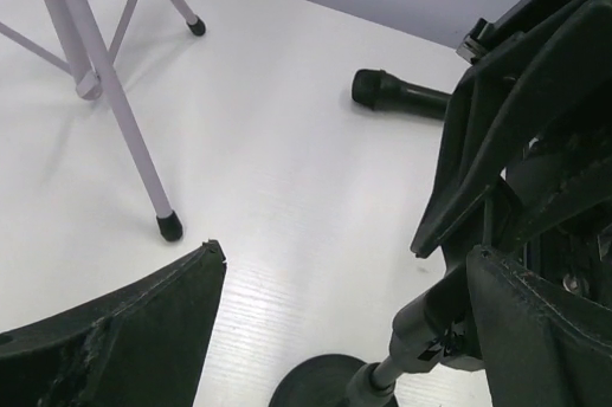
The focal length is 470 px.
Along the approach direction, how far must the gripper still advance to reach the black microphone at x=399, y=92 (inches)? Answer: Around 15.2 in to go.
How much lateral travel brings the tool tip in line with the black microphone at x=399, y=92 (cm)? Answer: Should be 4.7 cm to the right.
